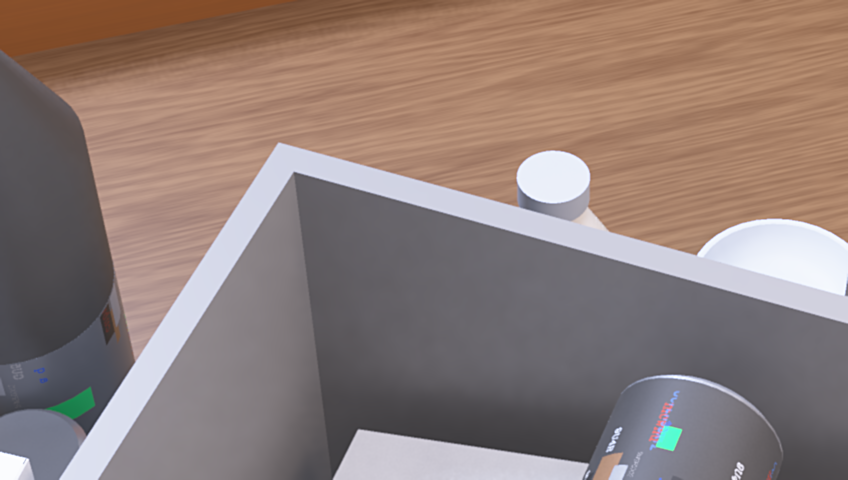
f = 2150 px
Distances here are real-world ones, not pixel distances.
Pixel (567, 115) and pixel (429, 281) are 34 cm apart.
Relative to the camera, pixel (241, 123) sits at a depth of 119 cm.
The distance between the lens and pixel (567, 115) is 118 cm.
